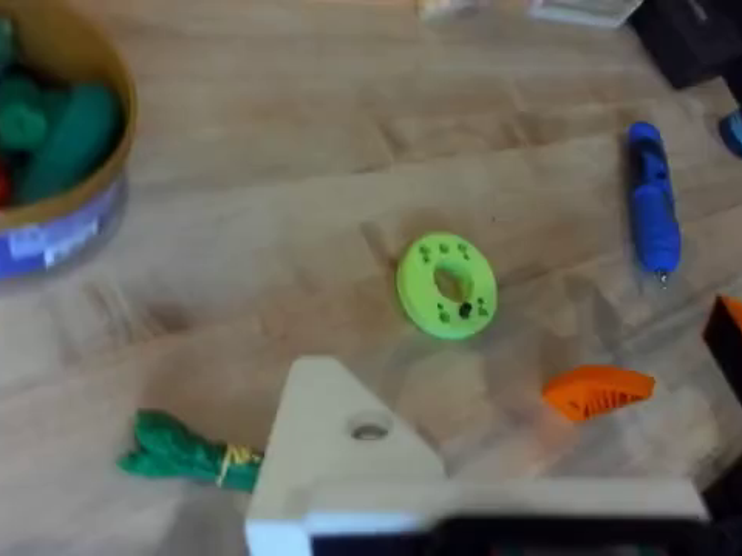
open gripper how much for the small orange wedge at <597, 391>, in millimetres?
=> About 43 mm.
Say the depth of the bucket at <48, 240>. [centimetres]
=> About 28.3 cm.
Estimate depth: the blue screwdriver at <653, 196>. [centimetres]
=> About 62.6 cm.
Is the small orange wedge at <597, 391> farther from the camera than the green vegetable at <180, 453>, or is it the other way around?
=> The small orange wedge.
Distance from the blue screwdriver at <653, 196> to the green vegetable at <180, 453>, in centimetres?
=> About 52.7 cm.
